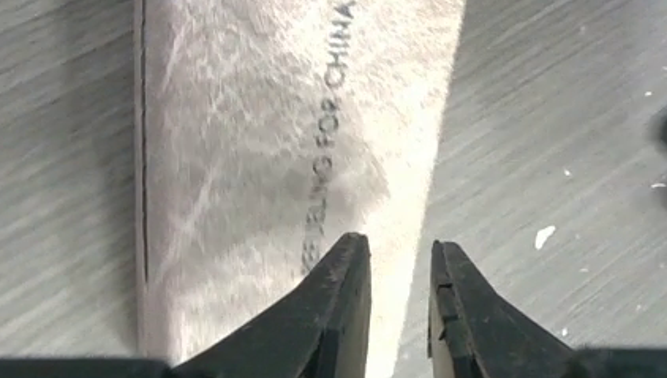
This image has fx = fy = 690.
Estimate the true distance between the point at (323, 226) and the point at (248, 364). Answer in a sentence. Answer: The segment joining the point at (323, 226) and the point at (248, 364) has a length of 8.5 cm.
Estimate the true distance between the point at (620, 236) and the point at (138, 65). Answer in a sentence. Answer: The segment joining the point at (620, 236) and the point at (138, 65) has a length of 21.5 cm.
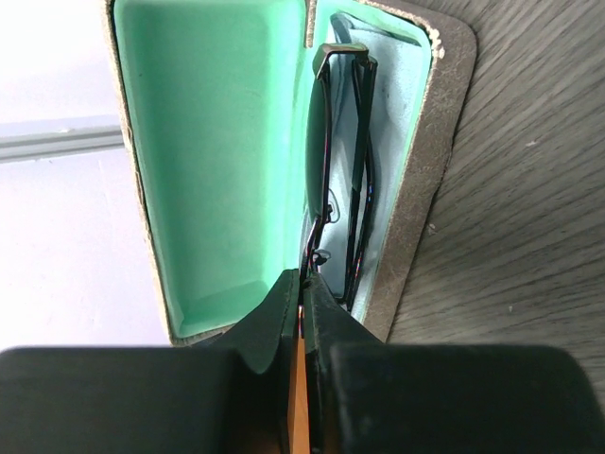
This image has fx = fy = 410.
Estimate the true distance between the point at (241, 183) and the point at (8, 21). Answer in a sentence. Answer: The segment joining the point at (241, 183) and the point at (8, 21) has a length of 47.7 cm.
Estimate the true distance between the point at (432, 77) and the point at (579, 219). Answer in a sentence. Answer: The segment joining the point at (432, 77) and the point at (579, 219) has a length of 4.8 cm.
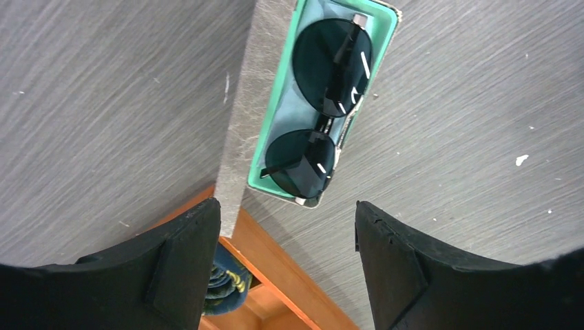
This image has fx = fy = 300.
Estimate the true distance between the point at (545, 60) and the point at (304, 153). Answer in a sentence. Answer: The segment joining the point at (545, 60) and the point at (304, 153) has a length of 17.8 cm.
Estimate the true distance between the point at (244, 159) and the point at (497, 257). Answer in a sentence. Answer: The segment joining the point at (244, 159) and the point at (497, 257) has a length of 27.2 cm.
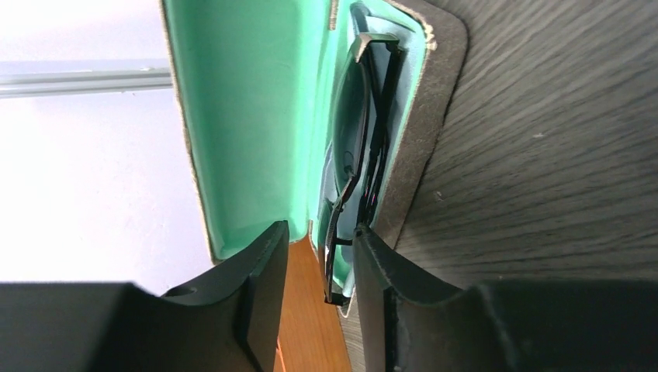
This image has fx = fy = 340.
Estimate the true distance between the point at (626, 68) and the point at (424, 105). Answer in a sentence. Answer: The segment joining the point at (626, 68) and the point at (424, 105) has a length of 5.0 cm.
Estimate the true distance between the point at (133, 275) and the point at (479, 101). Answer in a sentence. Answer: The segment joining the point at (133, 275) and the point at (479, 101) has a length of 65.3 cm.
